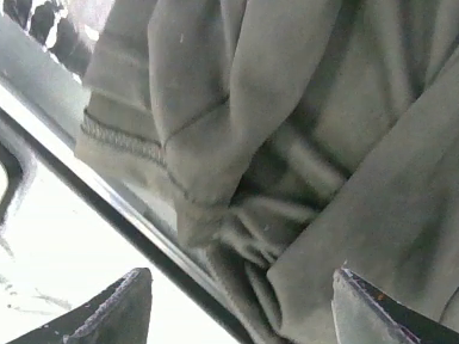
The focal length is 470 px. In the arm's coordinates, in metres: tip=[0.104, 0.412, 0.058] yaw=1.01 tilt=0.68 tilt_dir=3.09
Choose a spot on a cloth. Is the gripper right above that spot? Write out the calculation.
Cloth: at (386, 102)
Where the gripper would land: (268, 250)
Error right in the image ≈ 0.038 m
Error up in the image ≈ 0.054 m
Image right, in the arm's axes = (cos(yaw), sin(yaw)) = (cos(1.01), sin(1.01)) = (0.532, 0.847)
Image up, in the arm's axes = (-sin(yaw), cos(yaw)) = (-0.847, 0.532)
Move = error right * image right + error up * image up = 0.038 * (0.532, 0.847) + 0.054 * (-0.847, 0.532) = (-0.026, 0.061) m
New position = tip + move = (0.104, 0.412) + (-0.026, 0.061) = (0.078, 0.473) m
Length of the move = sqrt((-0.026)^2 + 0.061^2) = 0.066 m
Lined up (within 0.02 m)? 0.066 >= 0.02, so no
